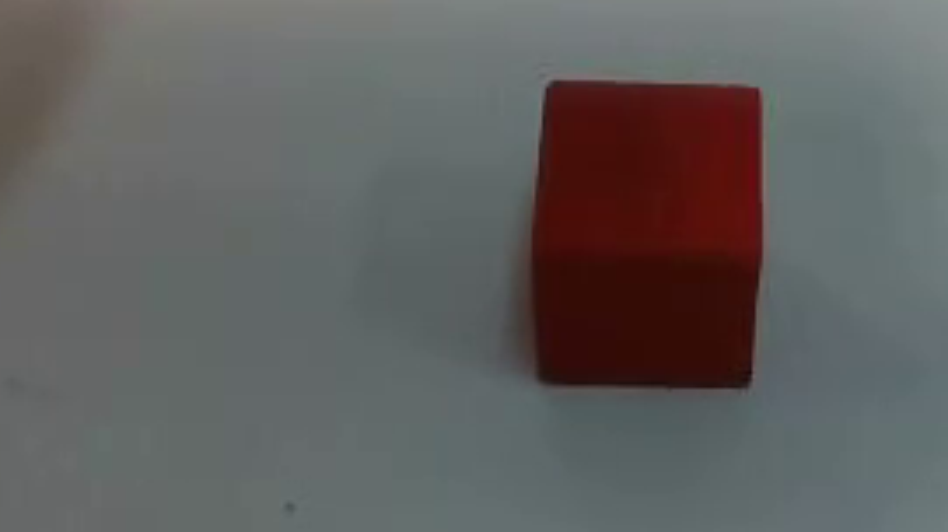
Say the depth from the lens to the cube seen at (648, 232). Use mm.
It's about 446 millimeters away.

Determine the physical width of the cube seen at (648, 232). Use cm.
Around 4.8 centimeters, I'd say.

